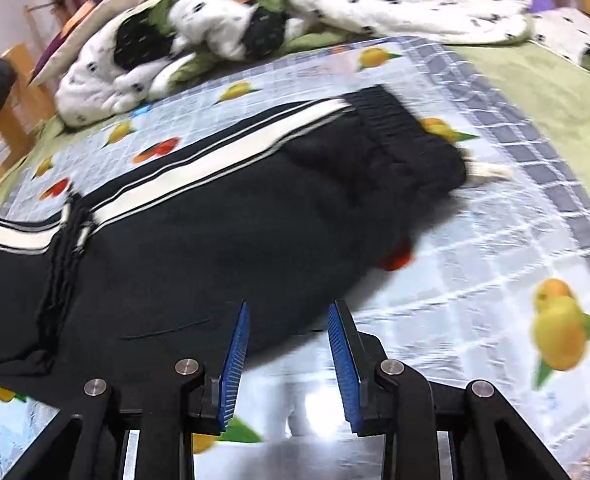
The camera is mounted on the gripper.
Query: Is the black drawstring seen at (63, 250) further back in the scene than the spot at (429, 132)?
a) Yes b) No
Result: a) Yes
Query: Is the ribbed waistband seen at (400, 131) further back in the scene than the cloth seen at (504, 270)?
a) Yes b) No
Result: a) Yes
Query: Is the white tag seen at (487, 171) further back in the scene than the spot at (278, 362)?
a) Yes b) No
Result: a) Yes
Query: Is the pants seen at (202, 240) further back in the scene than the spotted white quilt seen at (281, 16)?
a) No b) Yes
Result: a) No
